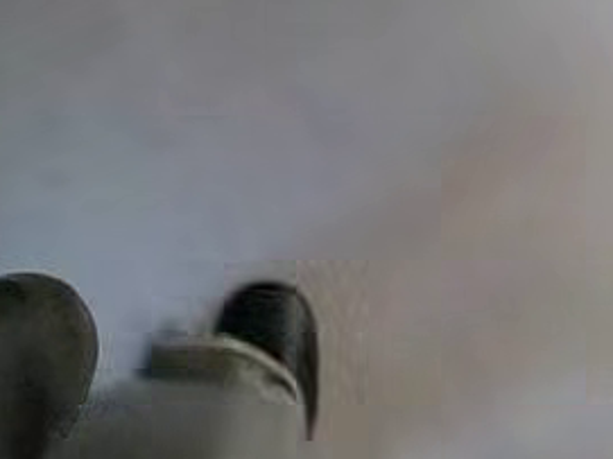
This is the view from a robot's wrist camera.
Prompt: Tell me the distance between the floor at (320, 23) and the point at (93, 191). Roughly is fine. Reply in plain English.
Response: The floor at (320, 23) and the point at (93, 191) are 197 mm apart.

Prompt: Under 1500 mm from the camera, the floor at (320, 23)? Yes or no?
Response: yes

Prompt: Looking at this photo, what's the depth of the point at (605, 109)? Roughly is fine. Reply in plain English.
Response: The depth of the point at (605, 109) is 636 mm.

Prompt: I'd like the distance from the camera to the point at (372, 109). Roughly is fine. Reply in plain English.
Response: The camera sees the point at (372, 109) at a depth of 636 mm.

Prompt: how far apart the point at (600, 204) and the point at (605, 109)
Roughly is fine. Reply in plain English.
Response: The Euclidean distance from the point at (600, 204) to the point at (605, 109) measures 66 mm.

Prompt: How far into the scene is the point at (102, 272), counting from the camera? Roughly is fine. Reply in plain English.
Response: The point at (102, 272) appears at a camera distance of 640 mm.

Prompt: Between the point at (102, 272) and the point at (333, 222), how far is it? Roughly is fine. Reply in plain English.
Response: Going straight from the point at (333, 222) to the point at (102, 272) covers 165 mm.

